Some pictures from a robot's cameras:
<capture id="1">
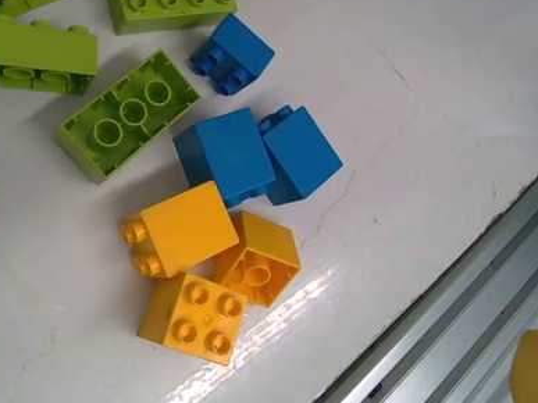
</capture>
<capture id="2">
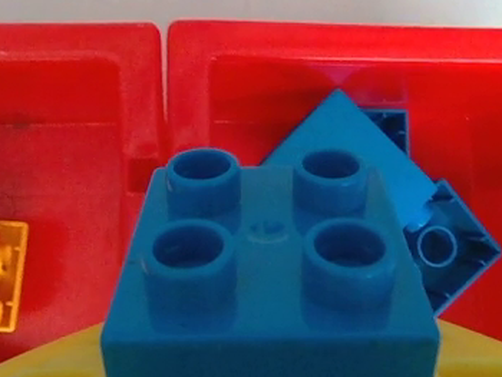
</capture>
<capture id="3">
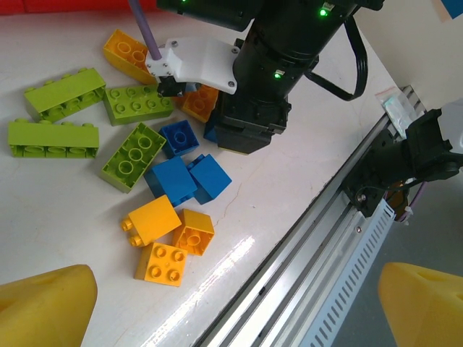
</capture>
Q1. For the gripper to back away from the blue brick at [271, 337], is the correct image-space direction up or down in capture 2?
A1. down

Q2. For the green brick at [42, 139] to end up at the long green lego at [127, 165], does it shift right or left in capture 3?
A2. right

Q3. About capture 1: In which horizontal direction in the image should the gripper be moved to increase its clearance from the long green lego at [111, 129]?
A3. right

